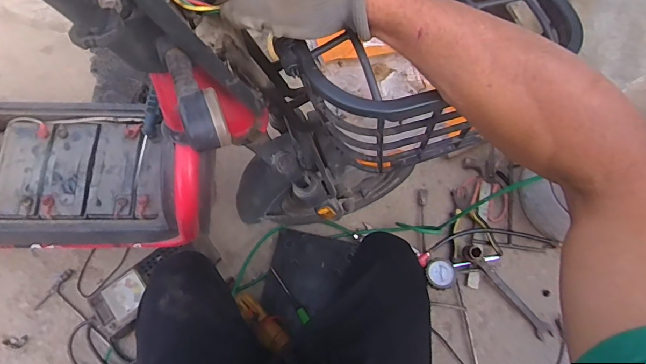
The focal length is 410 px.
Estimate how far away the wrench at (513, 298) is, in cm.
96.2
